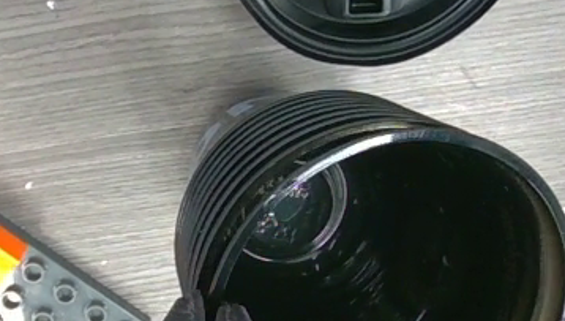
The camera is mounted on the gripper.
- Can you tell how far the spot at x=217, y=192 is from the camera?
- about 16.1 cm
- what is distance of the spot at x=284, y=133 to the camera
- about 16.5 cm
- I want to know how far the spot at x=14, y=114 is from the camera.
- about 26.9 cm
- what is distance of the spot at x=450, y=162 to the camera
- about 18.4 cm
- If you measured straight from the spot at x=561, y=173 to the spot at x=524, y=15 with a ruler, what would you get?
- about 7.3 cm
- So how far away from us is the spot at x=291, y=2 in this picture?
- about 22.0 cm
